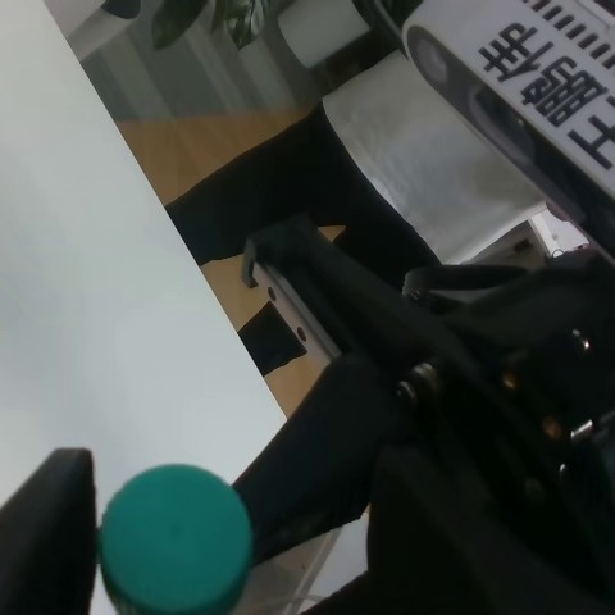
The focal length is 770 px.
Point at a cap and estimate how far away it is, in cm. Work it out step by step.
Pixel: (176, 536)
Edge pixels: (98, 539), (251, 539)
Span in the image = 251 - 98 = 153 px
Physical span: about 2.0 cm
Depth = focal length * physical span / span in the image = 770 * 2.0 / 153 = 10.1 cm
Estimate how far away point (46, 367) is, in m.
0.477
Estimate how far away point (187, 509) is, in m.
0.103
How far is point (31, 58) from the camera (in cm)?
61.9
